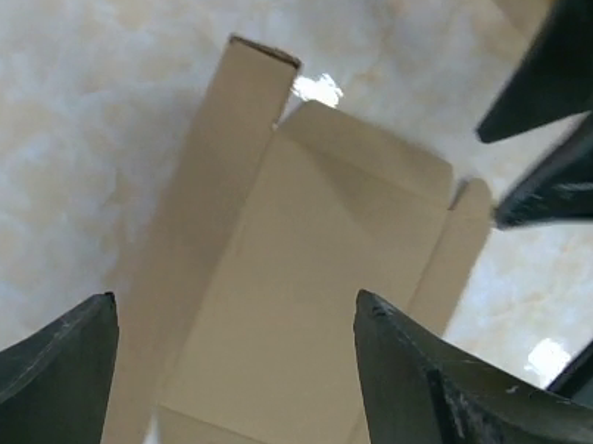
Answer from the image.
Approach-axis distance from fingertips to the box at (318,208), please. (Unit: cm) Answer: 17.2 cm
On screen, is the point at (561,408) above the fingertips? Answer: no
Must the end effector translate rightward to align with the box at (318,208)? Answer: yes
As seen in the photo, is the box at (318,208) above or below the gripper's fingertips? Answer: above
